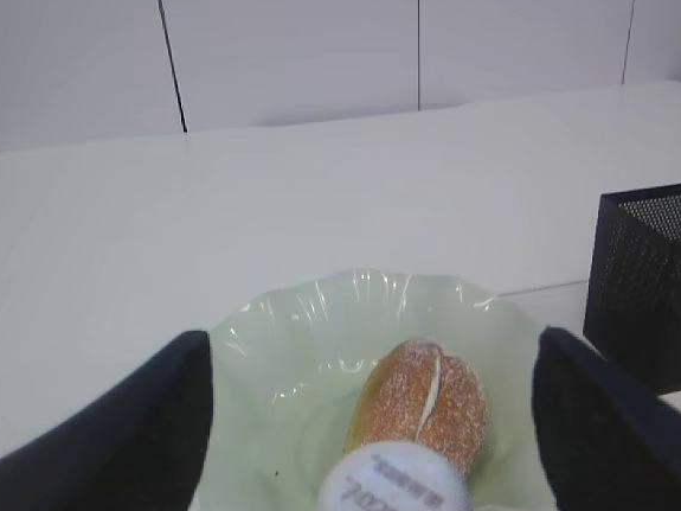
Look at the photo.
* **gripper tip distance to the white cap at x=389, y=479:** 0.02 m.
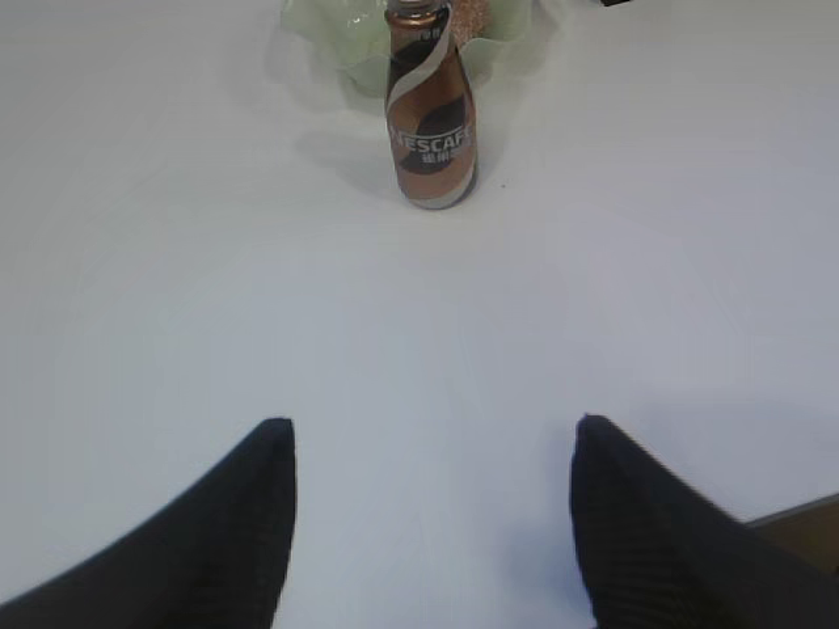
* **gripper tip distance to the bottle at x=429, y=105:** 0.30 m.
